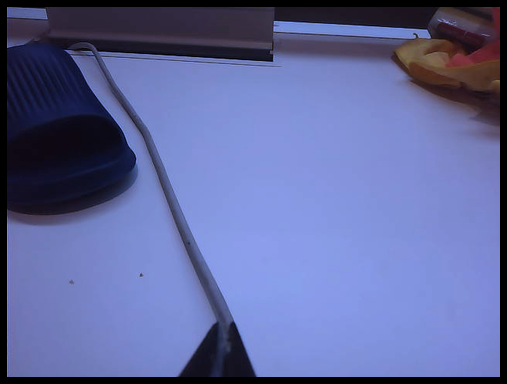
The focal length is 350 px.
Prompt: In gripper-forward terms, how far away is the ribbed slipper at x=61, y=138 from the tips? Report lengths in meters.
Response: About 0.21 m

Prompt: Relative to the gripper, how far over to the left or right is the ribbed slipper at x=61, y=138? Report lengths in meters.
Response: Left: 0.16 m

